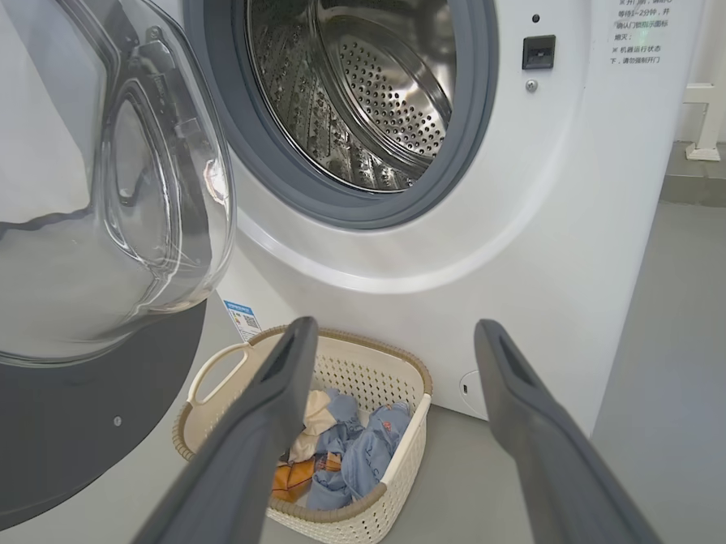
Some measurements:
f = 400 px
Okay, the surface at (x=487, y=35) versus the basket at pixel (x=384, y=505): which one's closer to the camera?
surface at (x=487, y=35)
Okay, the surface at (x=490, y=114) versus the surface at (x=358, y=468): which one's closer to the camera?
surface at (x=490, y=114)
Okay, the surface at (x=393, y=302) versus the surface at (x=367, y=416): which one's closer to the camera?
surface at (x=393, y=302)
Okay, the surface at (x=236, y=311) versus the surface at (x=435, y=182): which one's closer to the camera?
surface at (x=435, y=182)
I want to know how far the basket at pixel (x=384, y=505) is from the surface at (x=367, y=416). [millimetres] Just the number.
190
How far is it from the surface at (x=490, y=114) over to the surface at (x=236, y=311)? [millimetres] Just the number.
517
